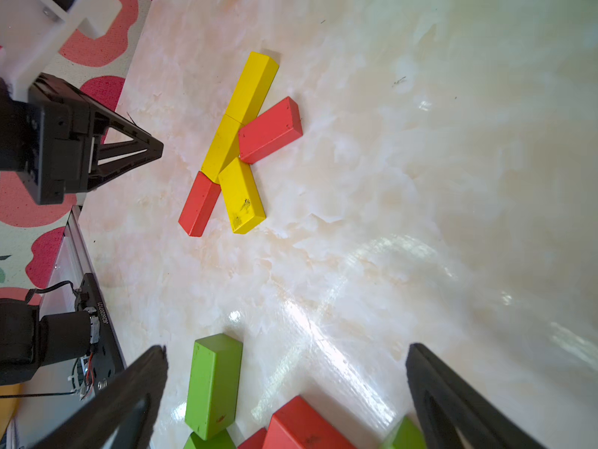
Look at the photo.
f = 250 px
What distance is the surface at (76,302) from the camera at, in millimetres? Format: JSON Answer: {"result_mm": 418}
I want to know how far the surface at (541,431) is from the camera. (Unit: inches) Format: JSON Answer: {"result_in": 4.8}
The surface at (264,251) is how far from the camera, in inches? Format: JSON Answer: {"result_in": 8.6}
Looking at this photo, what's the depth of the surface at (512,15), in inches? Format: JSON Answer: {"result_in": 5.7}
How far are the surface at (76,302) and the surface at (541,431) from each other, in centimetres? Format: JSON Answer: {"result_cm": 58.2}
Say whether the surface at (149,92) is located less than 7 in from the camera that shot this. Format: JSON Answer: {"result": false}
